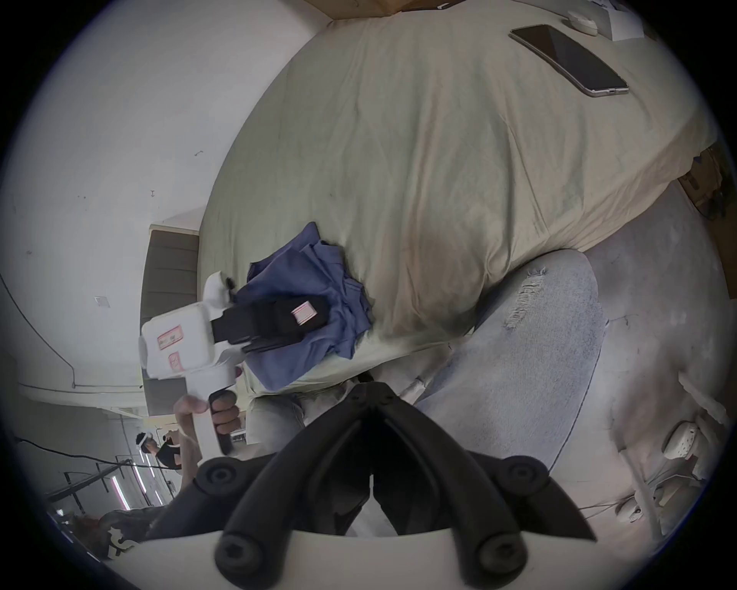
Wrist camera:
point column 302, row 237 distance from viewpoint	0.275 m
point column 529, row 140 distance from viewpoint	0.117 m
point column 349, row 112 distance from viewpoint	0.249 m
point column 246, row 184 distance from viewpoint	0.493 m
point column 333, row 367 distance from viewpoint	0.281 m
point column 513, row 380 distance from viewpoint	0.115 m
